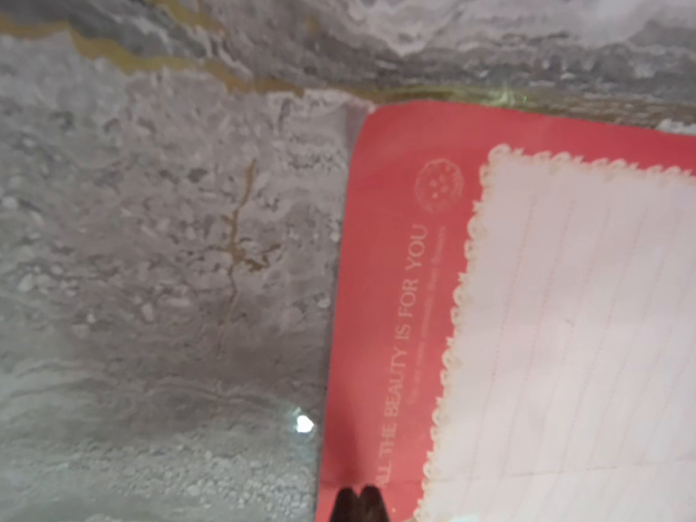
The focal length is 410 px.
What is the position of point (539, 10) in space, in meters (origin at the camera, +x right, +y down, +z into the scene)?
(0.035, -0.042, 0.074)

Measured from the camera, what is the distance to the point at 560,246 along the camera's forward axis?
0.296ft

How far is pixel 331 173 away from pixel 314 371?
0.043m

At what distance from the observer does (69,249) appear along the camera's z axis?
0.079 m

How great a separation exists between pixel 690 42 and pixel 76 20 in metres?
0.111

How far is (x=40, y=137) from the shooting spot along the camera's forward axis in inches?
2.83

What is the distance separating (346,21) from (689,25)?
6.6cm

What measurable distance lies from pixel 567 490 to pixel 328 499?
0.070 m

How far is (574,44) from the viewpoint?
0.077 meters

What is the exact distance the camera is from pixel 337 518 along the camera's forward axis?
8.1cm

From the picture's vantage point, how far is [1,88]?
2.71 inches

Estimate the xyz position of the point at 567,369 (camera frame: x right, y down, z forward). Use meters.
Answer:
(0.056, 0.026, 0.101)

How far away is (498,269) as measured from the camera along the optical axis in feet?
0.297

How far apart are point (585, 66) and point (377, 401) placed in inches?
3.16

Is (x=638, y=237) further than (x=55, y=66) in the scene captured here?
Yes

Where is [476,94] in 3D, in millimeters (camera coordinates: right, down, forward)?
(24, -29, 78)

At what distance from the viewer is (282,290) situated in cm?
8.7

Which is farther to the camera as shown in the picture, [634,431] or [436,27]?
[634,431]

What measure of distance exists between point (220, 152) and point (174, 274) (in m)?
0.025

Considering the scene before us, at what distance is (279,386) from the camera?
0.311 ft
